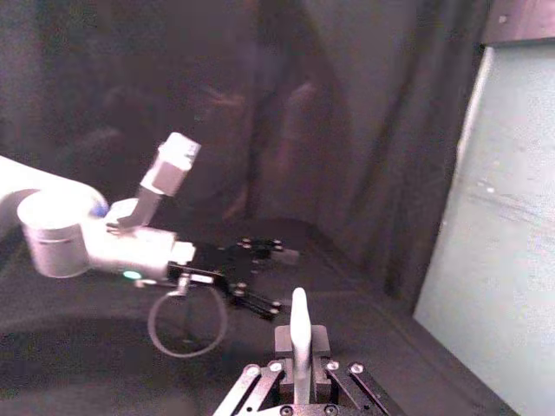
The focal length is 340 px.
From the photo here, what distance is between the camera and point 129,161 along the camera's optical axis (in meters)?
0.775

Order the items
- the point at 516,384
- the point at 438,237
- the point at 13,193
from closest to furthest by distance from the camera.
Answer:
1. the point at 13,193
2. the point at 516,384
3. the point at 438,237

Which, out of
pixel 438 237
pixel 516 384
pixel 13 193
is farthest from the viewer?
pixel 438 237

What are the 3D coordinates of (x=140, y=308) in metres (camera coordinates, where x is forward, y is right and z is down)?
(0.480, -0.193, 0.142)

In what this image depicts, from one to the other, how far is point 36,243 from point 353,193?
703 millimetres

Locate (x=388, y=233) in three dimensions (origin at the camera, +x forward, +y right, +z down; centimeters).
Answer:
(90.2, 29.4, 6.5)

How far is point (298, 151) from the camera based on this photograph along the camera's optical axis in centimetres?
85.1

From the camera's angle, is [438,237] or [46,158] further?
[438,237]

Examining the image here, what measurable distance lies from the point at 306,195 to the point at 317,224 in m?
0.090

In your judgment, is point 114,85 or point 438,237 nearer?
point 114,85

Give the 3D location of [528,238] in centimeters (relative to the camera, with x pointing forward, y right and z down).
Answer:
(67.8, 50.4, 6.0)

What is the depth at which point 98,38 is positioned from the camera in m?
0.672

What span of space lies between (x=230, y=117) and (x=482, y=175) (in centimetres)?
59.1

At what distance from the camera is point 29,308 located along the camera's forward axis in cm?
45.2

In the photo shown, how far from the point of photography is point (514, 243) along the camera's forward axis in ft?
2.306

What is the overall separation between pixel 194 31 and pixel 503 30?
63.4 cm

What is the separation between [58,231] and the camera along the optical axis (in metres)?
0.345

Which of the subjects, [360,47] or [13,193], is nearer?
[13,193]

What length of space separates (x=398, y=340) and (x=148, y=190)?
1.328 feet

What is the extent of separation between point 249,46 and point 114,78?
11.41 inches

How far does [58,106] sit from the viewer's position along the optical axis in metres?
0.700

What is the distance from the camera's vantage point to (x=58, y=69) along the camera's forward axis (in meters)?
0.677

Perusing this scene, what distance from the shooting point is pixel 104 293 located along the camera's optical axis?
50.3 cm
